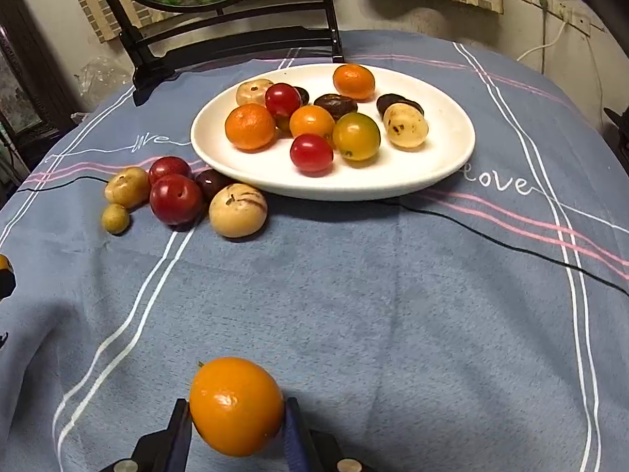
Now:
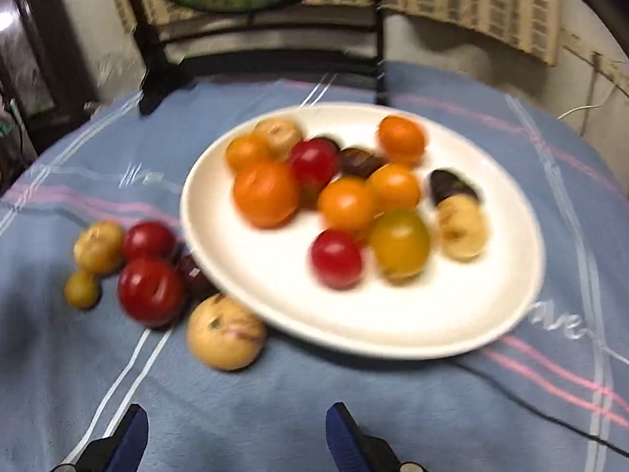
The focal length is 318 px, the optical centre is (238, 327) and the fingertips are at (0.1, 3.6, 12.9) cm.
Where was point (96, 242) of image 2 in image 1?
[124, 181]
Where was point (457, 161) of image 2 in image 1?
[402, 89]
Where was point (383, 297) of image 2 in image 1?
[351, 174]
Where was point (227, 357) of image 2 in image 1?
[242, 221]
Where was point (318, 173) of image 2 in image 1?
[288, 106]
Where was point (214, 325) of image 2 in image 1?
[229, 202]
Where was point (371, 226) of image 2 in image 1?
[333, 130]
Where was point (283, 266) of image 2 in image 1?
[273, 169]
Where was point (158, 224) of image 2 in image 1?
[174, 158]
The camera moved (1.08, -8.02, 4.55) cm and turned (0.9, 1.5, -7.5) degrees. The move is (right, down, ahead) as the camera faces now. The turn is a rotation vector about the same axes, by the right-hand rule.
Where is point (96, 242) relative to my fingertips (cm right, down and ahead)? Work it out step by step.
Match in image 1: (124, 181)
Lens distortion: too large to triangulate
Depth ≈ 20.7 cm
Right of the camera ≈ -10.3 cm
Down from the camera ≈ -6.1 cm
From the fingertips = (right, down, depth) - fingertips = (-10.3, -6.1, 20.7) - (0.1, 3.6, 12.9) = (-10.4, -9.7, 7.8) cm
Between the fingers? no
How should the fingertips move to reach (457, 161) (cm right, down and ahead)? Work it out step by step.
Match in image 1: (402, 89)
Lens distortion: too large to triangulate
Depth ≈ 19.5 cm
Right of the camera ≈ 18.7 cm
Down from the camera ≈ -14.1 cm
From the fingertips = (right, down, depth) - fingertips = (18.7, -14.1, 19.5) - (0.1, 3.6, 12.9) = (18.6, -17.7, 6.6) cm
Between the fingers? no
